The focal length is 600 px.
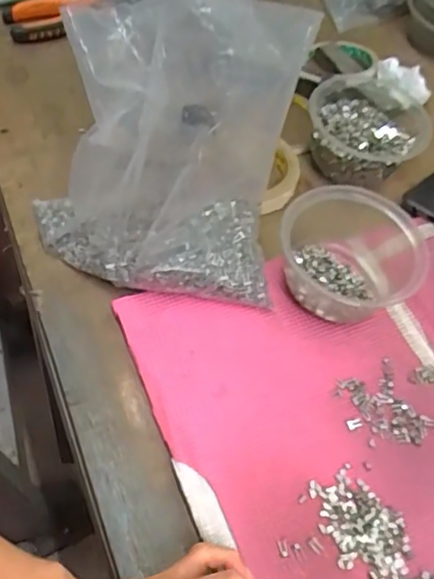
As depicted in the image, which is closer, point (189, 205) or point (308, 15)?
point (308, 15)

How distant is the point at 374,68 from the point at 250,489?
47.1 cm

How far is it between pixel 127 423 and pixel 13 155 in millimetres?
288

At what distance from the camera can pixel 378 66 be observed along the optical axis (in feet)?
2.177

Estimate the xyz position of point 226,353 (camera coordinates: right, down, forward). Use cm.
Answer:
(0.7, 5.0, 46.5)

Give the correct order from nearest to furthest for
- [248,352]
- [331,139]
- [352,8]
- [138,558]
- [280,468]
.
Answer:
[138,558] < [280,468] < [248,352] < [331,139] < [352,8]

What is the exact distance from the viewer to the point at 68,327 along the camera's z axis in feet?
1.583

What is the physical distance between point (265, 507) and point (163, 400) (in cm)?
10.5

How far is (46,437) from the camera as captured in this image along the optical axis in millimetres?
1110

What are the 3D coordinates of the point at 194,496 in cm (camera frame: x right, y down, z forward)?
(-1.6, 14.3, 40.9)

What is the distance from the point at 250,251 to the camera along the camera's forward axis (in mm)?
497

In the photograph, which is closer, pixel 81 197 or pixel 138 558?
pixel 138 558

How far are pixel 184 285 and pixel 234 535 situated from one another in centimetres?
18.9

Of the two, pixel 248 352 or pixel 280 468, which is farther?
pixel 248 352

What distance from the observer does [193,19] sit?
0.405 m

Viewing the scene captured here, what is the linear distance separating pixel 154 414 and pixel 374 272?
235 mm

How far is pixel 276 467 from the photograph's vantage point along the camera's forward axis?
1.401ft

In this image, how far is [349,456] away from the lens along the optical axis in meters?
0.439

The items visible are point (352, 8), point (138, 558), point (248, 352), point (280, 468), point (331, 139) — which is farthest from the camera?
point (352, 8)

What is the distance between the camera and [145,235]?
0.472m

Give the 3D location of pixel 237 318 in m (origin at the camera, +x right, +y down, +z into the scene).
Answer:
(0.016, 0.024, 0.482)

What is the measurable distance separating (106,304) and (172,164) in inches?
5.03

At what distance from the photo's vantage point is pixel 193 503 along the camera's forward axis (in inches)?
16.02
